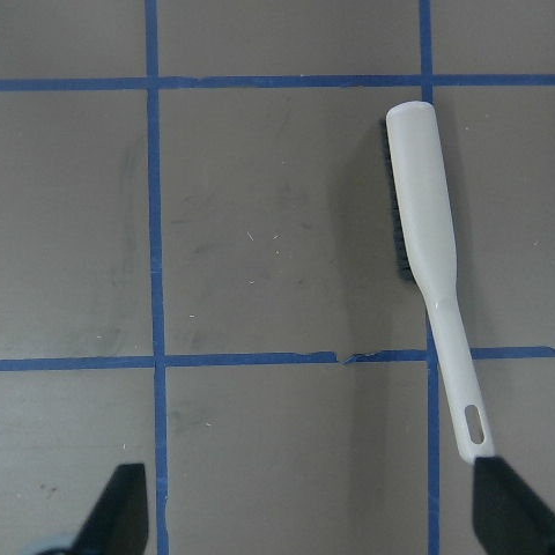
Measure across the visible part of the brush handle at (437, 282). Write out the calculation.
True span ≈ 26.9 cm
Edges: (407, 104), (469, 462)
Span in the image = sqrt((469 - 407)^2 + (462 - 104)^2) = 363 px
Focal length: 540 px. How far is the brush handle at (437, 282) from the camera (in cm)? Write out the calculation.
Distance from the camera = focal length * true span / span in the image = 540 * 26.9 / 363 = 40.0 cm
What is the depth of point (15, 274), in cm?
45.6
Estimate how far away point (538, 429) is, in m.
0.47
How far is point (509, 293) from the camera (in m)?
0.47
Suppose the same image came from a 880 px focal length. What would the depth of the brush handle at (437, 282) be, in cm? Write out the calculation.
Distance from the camera = focal length * true span / span in the image = 880 * 26.9 / 363 = 65.2 cm
